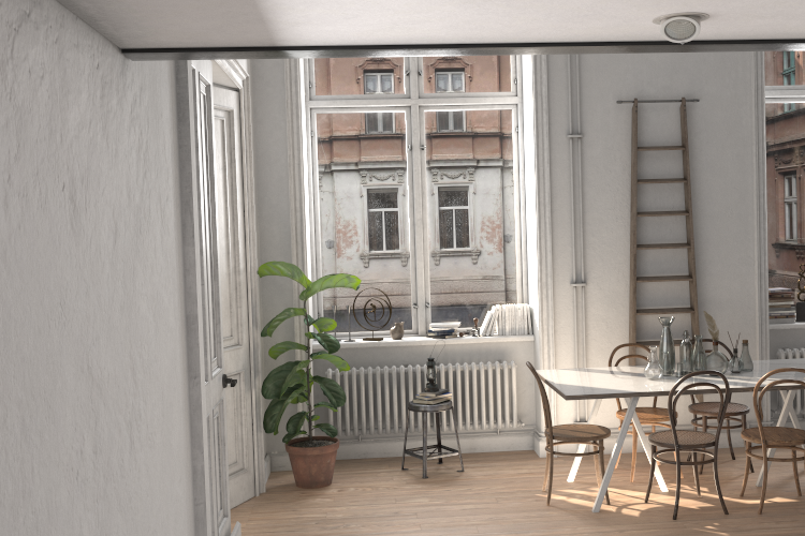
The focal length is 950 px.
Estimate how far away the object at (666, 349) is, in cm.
656.4
